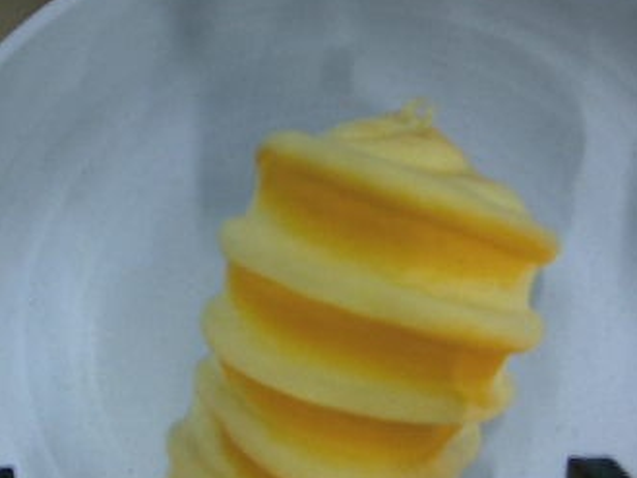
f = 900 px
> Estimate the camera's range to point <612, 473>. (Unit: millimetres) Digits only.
146
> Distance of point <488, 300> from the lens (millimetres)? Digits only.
165
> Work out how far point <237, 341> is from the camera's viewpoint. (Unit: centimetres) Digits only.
16.7
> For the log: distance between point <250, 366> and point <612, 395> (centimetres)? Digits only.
9.3
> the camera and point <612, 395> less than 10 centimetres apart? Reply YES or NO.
NO
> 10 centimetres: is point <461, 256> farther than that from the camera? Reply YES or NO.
YES
